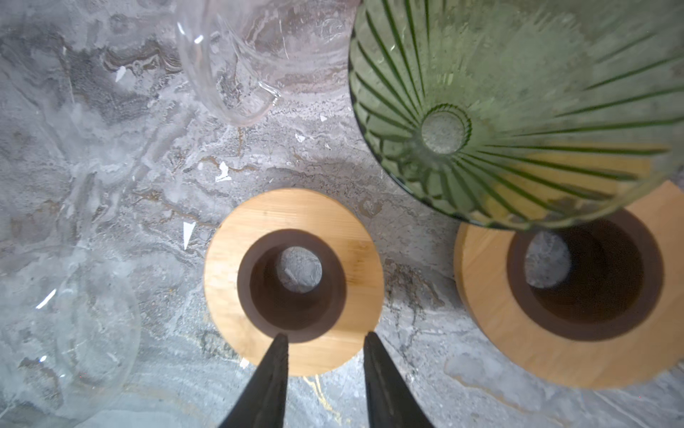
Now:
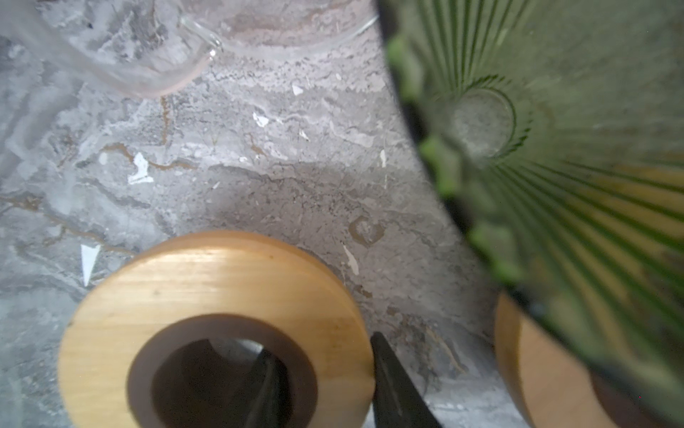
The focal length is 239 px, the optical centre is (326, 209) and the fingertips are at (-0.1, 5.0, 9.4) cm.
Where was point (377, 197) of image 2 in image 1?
[376, 184]
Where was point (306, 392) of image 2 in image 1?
[340, 291]
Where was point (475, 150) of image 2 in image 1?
[441, 151]
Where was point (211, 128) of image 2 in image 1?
[268, 144]
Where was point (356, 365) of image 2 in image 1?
[372, 277]
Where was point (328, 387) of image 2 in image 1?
[353, 291]
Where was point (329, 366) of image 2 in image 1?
[355, 275]
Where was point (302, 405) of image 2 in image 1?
[337, 301]
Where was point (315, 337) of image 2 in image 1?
[347, 252]
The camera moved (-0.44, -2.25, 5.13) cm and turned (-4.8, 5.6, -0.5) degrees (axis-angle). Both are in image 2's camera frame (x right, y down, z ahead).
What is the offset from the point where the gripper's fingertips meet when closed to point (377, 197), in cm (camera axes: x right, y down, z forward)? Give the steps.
Same point in image 1: (376, 184)
Lens distortion: small
With the camera's turn undone = (376, 184) rotated by (4.8, -5.6, 0.5) degrees = (353, 164)
Parallax in y = 164 - 197 = -33 px
Pixels from centre = 164 - 209 = -45 px
Depth = (focal length · move down - pixels from centre · move ahead) / parallax = (239 · (-2.25) - (-45) · 5.13) / (-33) = (-537.75 - (-230.85)) / (-33) = -306.9 / (-33) = 9.3 cm
Right of the camera = (x - centre x) · depth / focal length = (377 - 326) · 9.3 / 239 = 2.0 cm
Down from the camera = (y - centre y) · depth / focal length = (197 - 209) · 9.3 / 239 = -0.5 cm
Offset = (right, down, depth) - fingertips = (2.0, -0.5, 9.3) - (-0.1, 5.0, 9.4) = (2.1, -5.5, -0.1) cm
Between the fingers? no
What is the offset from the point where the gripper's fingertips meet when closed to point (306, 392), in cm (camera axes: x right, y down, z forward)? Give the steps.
Same point in image 1: (340, 291)
Lens distortion: small
With the camera's turn undone = (340, 291) rotated by (4.8, -5.6, 0.5) degrees = (316, 269)
Parallax in y = 269 - 392 = -123 px
Pixels from centre = 269 - 209 = 60 px
Depth = (focal length · move down - pixels from centre · move ahead) / parallax = (239 · (-2.25) - 60 · 5.13) / (-123) = (-537.75 - 307.8) / (-123) = -845.55 / (-123) = 6.9 cm
Right of the camera ≈ -0.5 cm
Down from the camera ≈ 4.9 cm
Offset = (right, down, depth) - fingertips = (-0.5, 4.9, 6.9) - (-0.1, 5.0, 9.4) = (-0.4, -0.1, -2.5) cm
Between the fingers? maybe
